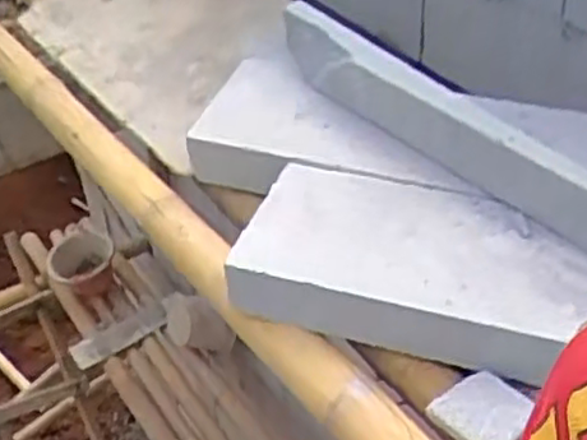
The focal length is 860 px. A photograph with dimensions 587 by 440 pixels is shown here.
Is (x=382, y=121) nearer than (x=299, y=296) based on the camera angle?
No

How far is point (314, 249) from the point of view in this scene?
93.4cm

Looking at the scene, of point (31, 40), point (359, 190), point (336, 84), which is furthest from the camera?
point (31, 40)

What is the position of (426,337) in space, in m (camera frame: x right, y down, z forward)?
(0.140, 0.123, 0.898)

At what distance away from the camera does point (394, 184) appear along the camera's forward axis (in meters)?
1.039

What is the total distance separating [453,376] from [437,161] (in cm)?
28.2

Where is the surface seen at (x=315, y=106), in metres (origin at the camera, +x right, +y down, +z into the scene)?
(0.031, -0.157, 1.193)

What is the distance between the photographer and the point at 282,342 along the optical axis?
96.0 centimetres

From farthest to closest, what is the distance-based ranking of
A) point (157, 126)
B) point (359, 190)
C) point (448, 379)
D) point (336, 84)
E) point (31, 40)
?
point (31, 40)
point (157, 126)
point (336, 84)
point (359, 190)
point (448, 379)

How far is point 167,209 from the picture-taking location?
114.3 centimetres

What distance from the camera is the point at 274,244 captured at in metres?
0.944

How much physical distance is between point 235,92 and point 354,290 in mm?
386

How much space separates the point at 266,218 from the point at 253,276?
95 mm

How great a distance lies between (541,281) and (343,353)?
0.225m

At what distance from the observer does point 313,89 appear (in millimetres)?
1196

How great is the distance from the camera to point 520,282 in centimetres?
90.0

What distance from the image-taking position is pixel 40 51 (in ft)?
5.140

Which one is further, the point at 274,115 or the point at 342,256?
the point at 274,115

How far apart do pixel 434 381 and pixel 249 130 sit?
1.437 ft

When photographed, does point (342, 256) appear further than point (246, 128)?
No

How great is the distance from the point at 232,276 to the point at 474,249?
26.2 cm

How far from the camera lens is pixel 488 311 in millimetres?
870

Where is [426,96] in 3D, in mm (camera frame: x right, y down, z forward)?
(161, -150, 1042)
